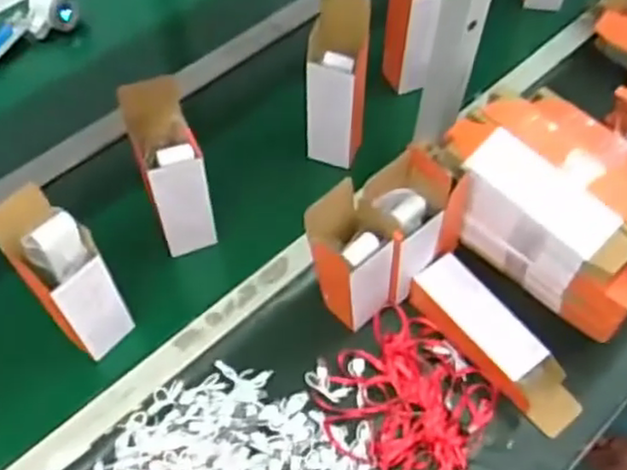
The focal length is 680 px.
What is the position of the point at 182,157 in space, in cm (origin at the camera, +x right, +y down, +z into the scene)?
(-14.6, -8.5, 79.2)

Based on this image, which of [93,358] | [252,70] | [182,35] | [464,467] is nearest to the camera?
[464,467]

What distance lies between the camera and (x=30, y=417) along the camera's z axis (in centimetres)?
86.7

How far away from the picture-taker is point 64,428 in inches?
31.43

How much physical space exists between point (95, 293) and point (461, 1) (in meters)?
0.515

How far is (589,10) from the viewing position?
1.166 meters

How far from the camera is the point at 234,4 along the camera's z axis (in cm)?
139.6

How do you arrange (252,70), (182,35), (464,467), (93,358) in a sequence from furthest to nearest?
(182,35) > (252,70) > (93,358) > (464,467)

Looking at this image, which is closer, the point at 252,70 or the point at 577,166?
the point at 577,166

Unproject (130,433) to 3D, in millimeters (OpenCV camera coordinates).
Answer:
(-212, 231, 783)

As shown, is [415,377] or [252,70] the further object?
[252,70]

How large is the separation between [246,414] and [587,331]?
0.441m

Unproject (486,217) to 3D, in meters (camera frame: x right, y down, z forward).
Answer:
(0.210, -0.020, 0.814)

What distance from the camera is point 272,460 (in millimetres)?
749

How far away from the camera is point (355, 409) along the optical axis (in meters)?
0.800

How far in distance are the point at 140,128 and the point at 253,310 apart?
257mm

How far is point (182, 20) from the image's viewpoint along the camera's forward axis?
4.525 ft

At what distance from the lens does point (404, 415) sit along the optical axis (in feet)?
2.585

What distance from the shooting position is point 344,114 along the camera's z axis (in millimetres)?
921

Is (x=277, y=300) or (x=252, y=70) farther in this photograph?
(x=252, y=70)

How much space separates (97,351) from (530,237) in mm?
533

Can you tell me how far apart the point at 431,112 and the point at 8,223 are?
0.539 m

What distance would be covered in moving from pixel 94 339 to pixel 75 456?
0.444ft
